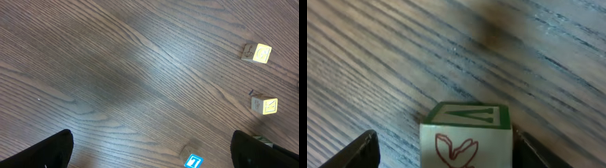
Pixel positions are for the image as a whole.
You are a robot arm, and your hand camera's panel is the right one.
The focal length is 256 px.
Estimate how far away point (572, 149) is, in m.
0.103
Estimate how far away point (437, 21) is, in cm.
11.3
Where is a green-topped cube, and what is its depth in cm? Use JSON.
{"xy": [466, 146], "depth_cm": 8.0}
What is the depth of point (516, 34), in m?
0.106
